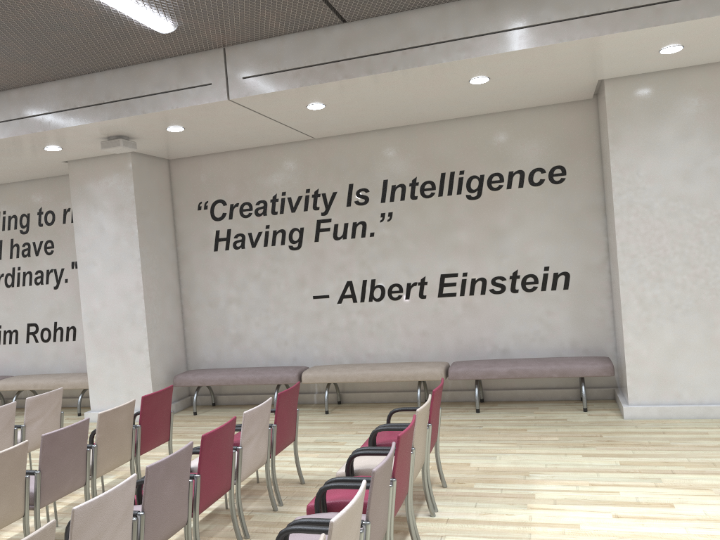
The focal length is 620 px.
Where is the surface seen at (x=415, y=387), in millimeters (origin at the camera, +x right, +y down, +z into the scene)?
(717, 1502, 7993)

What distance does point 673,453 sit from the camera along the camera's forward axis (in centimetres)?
533

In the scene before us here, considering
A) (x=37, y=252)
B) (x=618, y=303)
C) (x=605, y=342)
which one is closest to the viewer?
(x=618, y=303)

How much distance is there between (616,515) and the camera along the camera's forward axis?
4.24m

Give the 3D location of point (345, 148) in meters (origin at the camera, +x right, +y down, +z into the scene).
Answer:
(-0.19, -1.59, 8.13)

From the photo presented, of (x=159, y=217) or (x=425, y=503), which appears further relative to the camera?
(x=159, y=217)

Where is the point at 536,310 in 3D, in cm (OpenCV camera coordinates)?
(214, 48, 753)

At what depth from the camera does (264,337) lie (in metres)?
8.57

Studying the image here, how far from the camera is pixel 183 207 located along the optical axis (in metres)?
8.84

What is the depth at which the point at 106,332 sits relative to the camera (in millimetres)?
8287

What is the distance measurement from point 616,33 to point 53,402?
19.4ft

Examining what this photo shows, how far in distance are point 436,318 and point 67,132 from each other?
15.6ft

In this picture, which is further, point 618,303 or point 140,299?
point 140,299

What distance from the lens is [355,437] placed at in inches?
260

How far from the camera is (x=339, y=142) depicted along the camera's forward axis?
26.7 ft

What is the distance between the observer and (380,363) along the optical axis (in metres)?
7.79

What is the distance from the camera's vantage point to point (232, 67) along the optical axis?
19.4 ft

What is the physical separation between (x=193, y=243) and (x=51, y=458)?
15.9 feet

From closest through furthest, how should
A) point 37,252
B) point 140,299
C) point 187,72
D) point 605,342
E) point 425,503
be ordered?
point 425,503 → point 187,72 → point 605,342 → point 140,299 → point 37,252

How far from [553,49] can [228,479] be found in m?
4.25

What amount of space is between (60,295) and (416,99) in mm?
6351

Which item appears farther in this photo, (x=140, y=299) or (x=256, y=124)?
(x=140, y=299)

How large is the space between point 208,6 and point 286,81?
1.01 m
